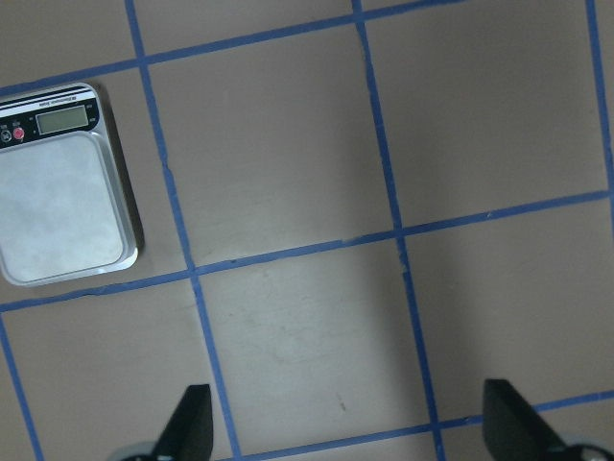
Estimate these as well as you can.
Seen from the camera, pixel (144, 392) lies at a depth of 21 inches.
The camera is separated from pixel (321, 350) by 20 inches.
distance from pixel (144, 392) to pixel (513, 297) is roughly 18 inches
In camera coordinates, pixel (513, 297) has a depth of 20 inches.
